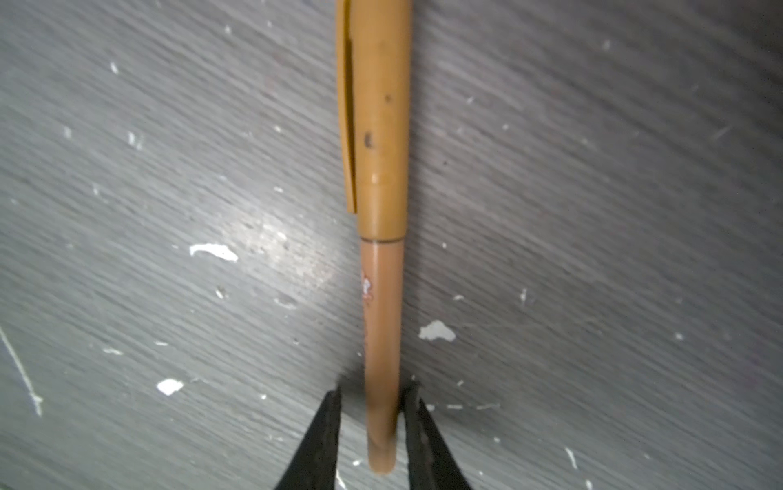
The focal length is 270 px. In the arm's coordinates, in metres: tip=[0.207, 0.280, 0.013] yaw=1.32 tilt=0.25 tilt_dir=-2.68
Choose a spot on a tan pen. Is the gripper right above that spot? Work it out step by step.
Tan pen: at (382, 339)
Spot straight below the gripper: (372, 404)
Gap right in the image ≈ 0.005 m
Gap up in the image ≈ 0.031 m
Image right, in the arm's axes = (cos(yaw), sin(yaw)) = (cos(1.32), sin(1.32)) = (0.248, 0.969)
Image up, in the arm's axes = (-sin(yaw), cos(yaw)) = (-0.969, 0.248)
Move = gap right × image right + gap up × image up = 0.005 × (0.248, 0.969) + 0.031 × (-0.969, 0.248) = (-0.029, 0.013) m
New position = tip + move = (0.207, 0.280) + (-0.029, 0.013) = (0.178, 0.293) m
Length of the move = √((-0.029)² + 0.013²) = 0.032 m
Lined up (within 0.02 m)? 0.032 ≥ 0.02, so no
